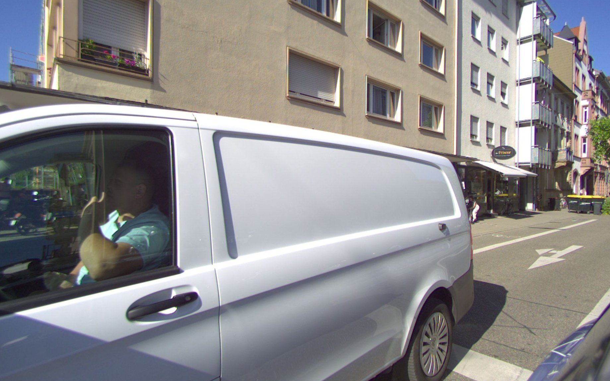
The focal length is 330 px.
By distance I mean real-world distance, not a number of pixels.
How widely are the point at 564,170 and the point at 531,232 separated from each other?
953 inches

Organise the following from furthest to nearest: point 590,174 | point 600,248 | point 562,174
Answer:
point 590,174, point 562,174, point 600,248

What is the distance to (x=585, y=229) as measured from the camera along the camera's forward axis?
44.8 feet

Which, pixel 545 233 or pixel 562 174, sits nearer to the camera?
pixel 545 233

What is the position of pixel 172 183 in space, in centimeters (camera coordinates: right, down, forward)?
(-62, -3, 151)

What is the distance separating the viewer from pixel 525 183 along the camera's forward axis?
85.7 feet

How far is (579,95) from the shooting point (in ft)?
110

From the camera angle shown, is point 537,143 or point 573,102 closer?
point 537,143

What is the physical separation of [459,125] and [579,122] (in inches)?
1082

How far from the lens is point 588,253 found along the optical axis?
328 inches

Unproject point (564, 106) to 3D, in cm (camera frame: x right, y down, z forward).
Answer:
(2442, -764, 3151)

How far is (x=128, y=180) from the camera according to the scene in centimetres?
140

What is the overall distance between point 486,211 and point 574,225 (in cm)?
436

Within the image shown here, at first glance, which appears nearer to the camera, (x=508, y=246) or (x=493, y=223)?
(x=508, y=246)

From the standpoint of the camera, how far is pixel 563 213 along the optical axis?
76.5 feet

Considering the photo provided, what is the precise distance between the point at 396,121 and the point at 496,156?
1078 cm

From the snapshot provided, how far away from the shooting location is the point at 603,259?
7552 mm

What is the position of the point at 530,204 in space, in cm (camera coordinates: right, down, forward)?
(1744, 105, 2591)

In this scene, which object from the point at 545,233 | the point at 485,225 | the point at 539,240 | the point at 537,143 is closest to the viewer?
the point at 539,240

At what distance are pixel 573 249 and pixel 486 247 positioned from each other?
2.07m

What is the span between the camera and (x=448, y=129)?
53.5 feet

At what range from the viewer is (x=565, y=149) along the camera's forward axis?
94.1 ft

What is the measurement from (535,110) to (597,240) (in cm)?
1451
